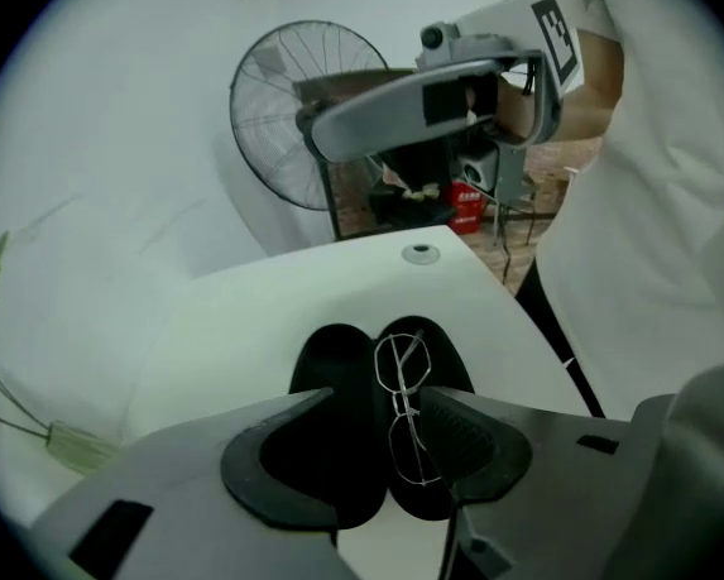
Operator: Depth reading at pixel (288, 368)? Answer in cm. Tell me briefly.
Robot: Maybe 19.6 cm.
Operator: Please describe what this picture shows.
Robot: A gripper's jaws are positioned over an open black case holding a pair of thin-framed glasses on a white table, with a person in a white top holding another gripper-like device and a fan in the background.
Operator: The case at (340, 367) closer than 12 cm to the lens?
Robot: no
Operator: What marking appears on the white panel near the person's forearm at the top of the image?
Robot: It bears a black-and-white square pattern resembling a fiducial marker.
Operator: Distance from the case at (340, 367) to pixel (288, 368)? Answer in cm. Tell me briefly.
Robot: Close to 6.7 cm.
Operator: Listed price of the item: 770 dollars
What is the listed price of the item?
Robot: 770 dollars
